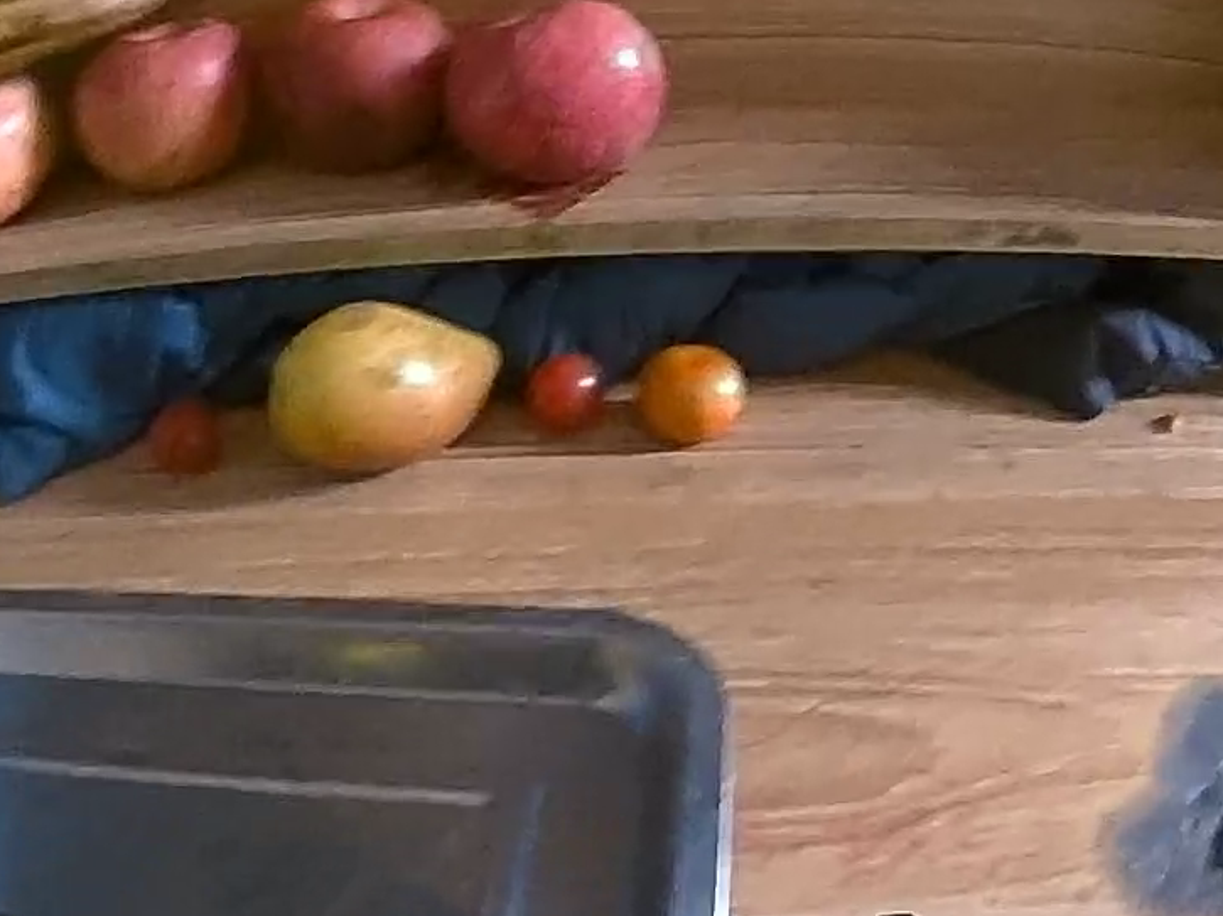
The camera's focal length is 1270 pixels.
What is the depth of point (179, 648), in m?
0.337
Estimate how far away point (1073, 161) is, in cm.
36.9
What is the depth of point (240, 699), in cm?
32.9
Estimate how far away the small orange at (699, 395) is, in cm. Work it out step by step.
Physical size ≈ 3.4 cm
Opposite edges: (636, 395), (744, 395)
Size in the image = 744 − 636 = 108 px
Distance from the camera = focal length × physical size ÷ size in the image = 1270 × 3.4 ÷ 108 = 40.0 cm
